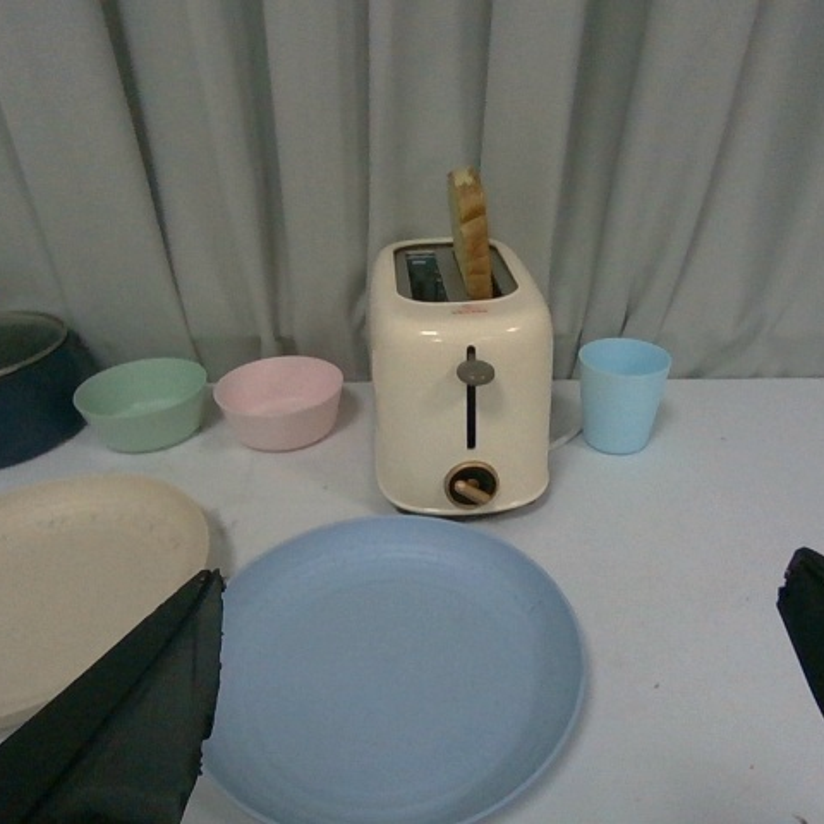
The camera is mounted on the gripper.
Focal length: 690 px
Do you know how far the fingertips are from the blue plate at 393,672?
320mm

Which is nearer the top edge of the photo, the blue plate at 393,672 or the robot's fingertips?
the robot's fingertips

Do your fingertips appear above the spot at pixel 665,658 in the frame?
yes

